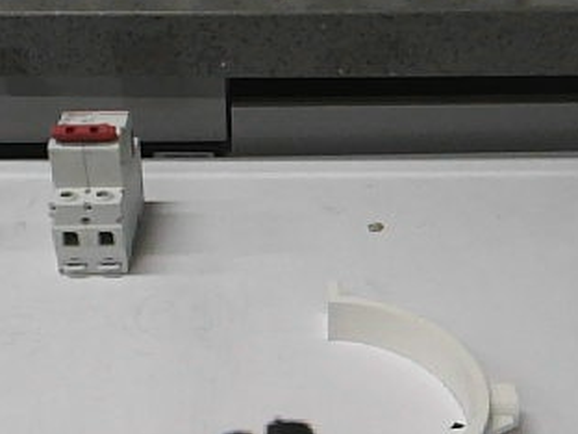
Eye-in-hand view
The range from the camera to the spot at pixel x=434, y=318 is 0.43 m.
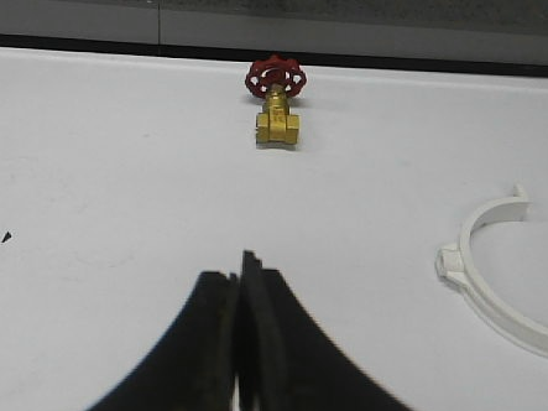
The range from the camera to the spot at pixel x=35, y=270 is 0.39 m.
